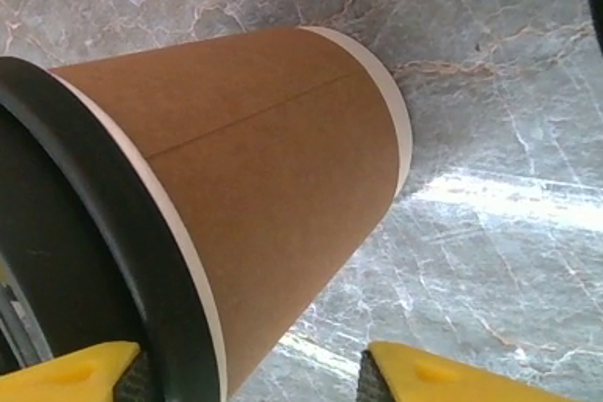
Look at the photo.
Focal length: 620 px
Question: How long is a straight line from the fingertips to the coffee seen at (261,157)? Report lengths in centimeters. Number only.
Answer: 3.8

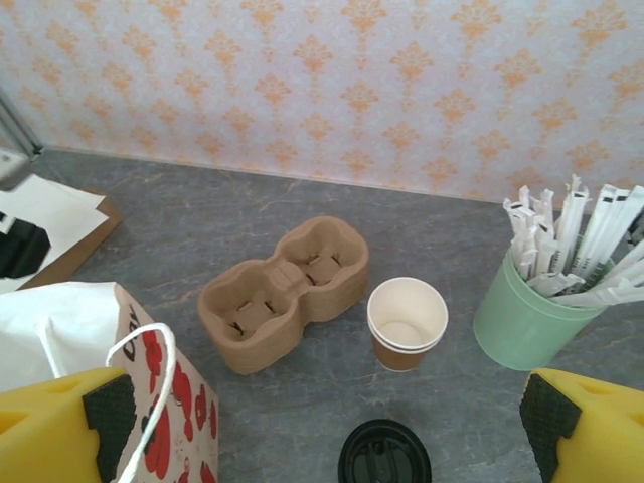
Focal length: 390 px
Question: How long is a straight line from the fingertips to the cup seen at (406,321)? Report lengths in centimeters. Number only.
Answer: 43.8

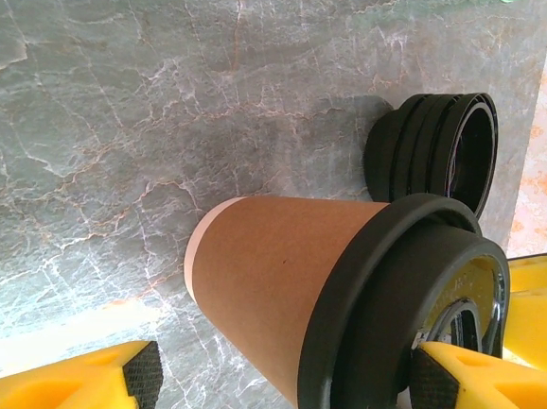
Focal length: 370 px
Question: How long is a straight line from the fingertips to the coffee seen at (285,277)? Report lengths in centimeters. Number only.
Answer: 2.4

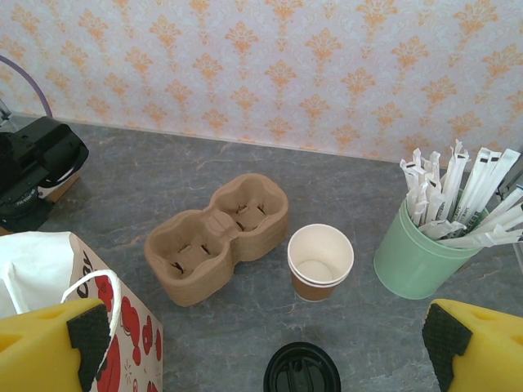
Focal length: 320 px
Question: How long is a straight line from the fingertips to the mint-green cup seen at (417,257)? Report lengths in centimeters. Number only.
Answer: 37.6

